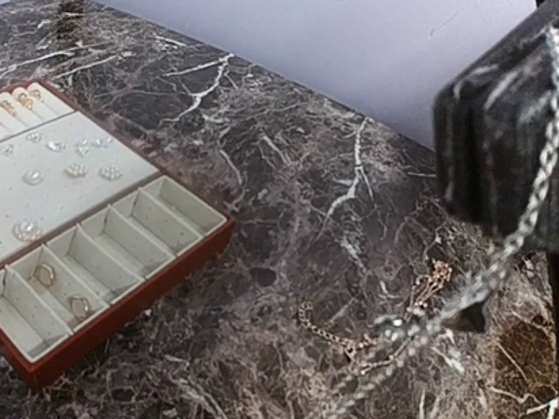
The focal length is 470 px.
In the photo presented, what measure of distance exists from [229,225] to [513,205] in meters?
0.246

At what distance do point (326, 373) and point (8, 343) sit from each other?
167 millimetres

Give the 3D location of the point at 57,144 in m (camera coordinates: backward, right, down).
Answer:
(-0.283, -0.147, -0.044)

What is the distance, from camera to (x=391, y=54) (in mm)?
537

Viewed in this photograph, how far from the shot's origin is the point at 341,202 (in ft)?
1.228

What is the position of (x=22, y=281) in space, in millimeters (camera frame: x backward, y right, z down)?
(-204, -126, 36)

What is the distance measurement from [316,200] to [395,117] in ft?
0.865

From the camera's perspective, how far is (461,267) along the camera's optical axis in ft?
1.192

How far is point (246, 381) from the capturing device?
232mm

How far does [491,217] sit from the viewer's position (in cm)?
4.6

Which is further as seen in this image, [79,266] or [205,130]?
[205,130]

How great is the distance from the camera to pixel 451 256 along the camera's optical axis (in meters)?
0.369

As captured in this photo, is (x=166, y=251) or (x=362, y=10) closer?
(x=166, y=251)

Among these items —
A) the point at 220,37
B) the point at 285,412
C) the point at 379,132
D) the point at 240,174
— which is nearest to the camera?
the point at 285,412

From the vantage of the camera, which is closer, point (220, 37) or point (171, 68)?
point (171, 68)

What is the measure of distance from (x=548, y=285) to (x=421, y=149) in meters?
0.200

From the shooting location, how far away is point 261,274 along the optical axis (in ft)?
0.956

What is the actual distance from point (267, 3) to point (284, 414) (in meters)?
0.499

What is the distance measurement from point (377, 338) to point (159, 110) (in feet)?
0.863

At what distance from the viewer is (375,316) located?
0.294 meters

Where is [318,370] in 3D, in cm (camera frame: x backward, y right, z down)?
(-25.0, 2.3, 9.0)

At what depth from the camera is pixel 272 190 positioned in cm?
35.9

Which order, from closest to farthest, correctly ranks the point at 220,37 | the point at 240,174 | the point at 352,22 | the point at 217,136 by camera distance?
the point at 240,174
the point at 217,136
the point at 352,22
the point at 220,37
